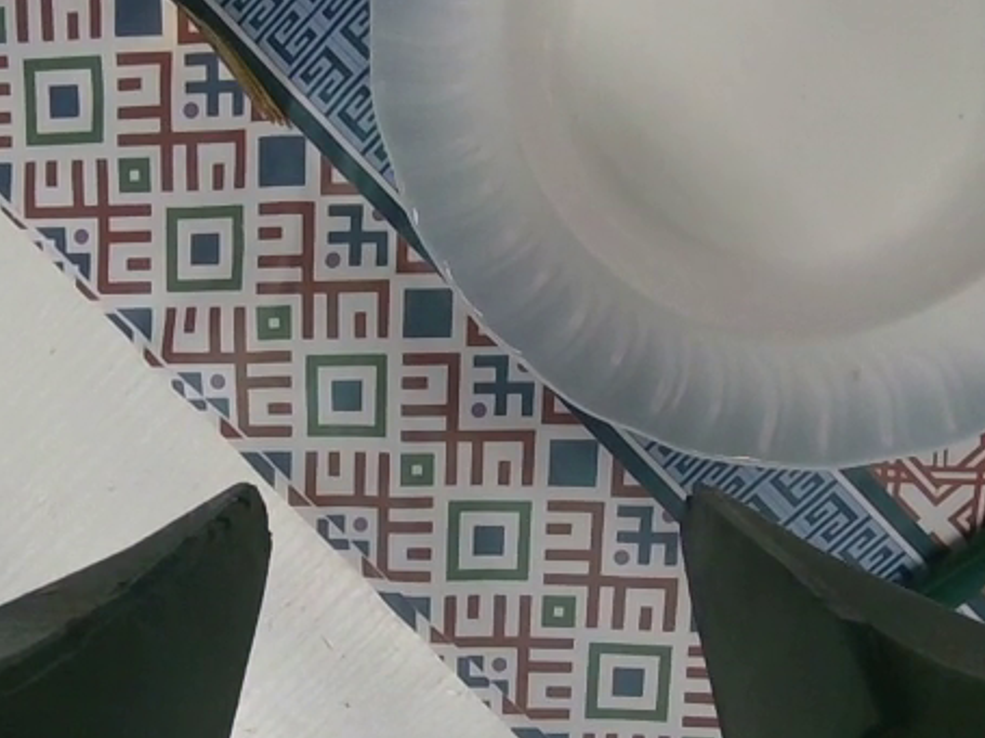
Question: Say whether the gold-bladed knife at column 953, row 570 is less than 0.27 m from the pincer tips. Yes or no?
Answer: yes

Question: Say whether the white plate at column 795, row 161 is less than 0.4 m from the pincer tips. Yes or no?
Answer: yes

